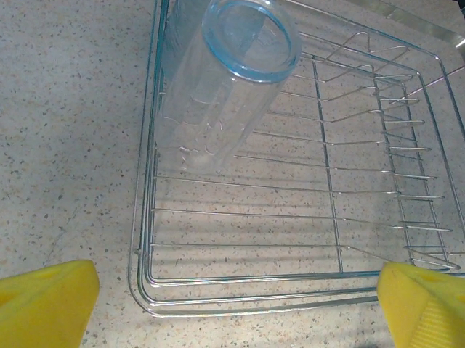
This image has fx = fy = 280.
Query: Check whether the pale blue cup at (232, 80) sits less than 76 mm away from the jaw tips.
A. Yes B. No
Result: B
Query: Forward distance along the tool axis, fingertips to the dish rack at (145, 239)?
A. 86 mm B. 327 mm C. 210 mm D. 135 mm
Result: D
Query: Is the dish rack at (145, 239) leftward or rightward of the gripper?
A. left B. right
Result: A
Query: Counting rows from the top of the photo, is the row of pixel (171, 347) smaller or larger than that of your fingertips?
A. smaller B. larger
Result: B
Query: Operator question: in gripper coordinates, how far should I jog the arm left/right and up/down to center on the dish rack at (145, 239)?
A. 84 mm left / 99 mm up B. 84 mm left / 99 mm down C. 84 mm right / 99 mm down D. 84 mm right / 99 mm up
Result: B
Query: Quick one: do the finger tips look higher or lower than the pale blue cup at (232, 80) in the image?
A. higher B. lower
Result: B
